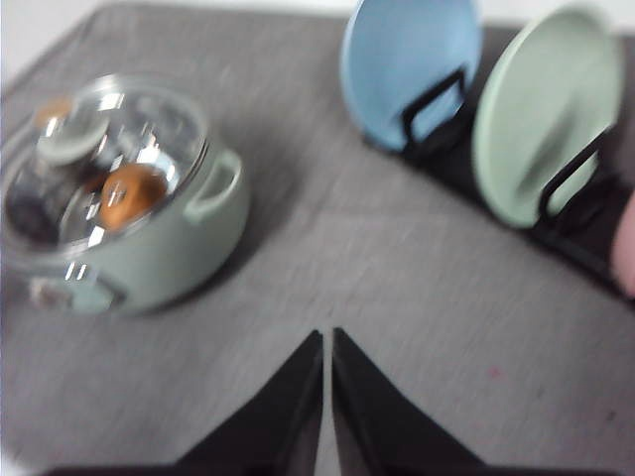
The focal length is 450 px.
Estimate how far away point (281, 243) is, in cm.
51.4
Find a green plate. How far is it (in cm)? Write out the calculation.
Pixel: (552, 94)
Endpoints: (480, 187), (607, 25)
Size in the image = √((607 - 480)² + (187 - 25)²) = 206 px
Actual size ≈ 18.7 cm
Depth = focal length · actual size / size in the image = 450 · 18.7 / 206 = 40.8 cm
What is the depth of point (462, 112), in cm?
54.9
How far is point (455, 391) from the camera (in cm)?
39.3
